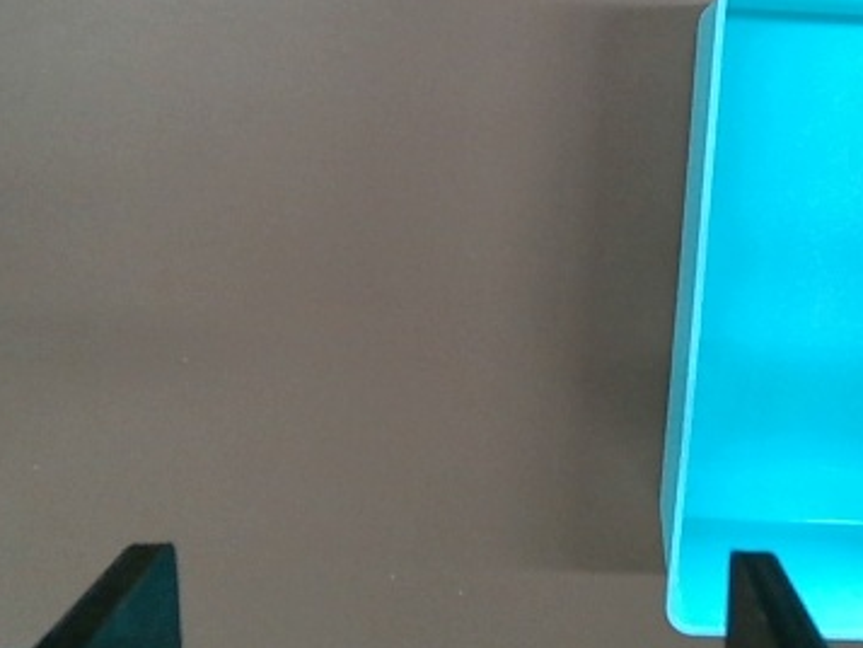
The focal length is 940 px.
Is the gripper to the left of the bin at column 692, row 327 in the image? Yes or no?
Yes.
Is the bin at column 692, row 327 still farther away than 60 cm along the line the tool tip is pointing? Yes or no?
No.
